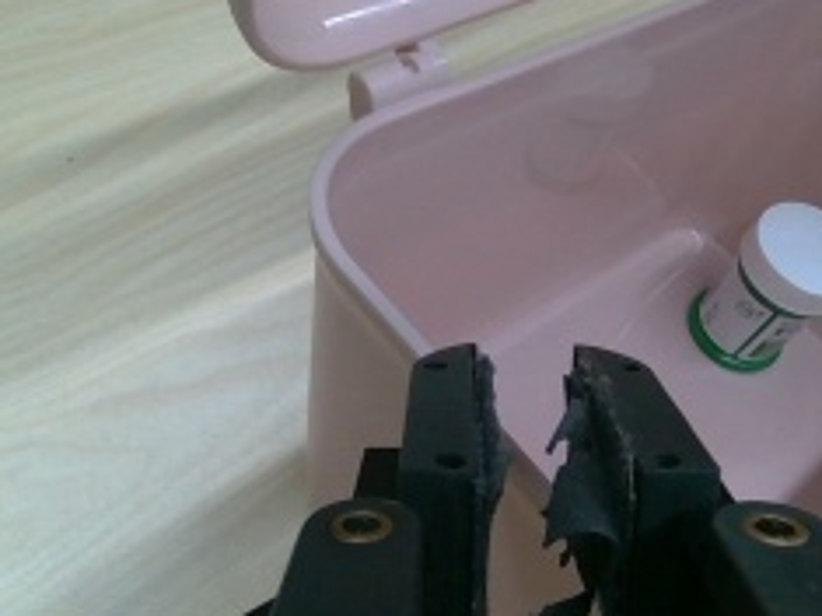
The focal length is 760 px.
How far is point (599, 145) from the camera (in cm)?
21.5
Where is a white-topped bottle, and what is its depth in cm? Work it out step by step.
Position in the image: (799, 271)
Edge pixels: (742, 256), (807, 320)
Span in pixels = √((807 - 742)² + (320 - 256)²) = 91 px
Real span ≈ 3.0 cm
Distance from the camera = focal length × real span / span in pixels = 760 × 3.0 / 91 = 25.1 cm
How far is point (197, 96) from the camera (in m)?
0.309
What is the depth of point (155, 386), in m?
0.241
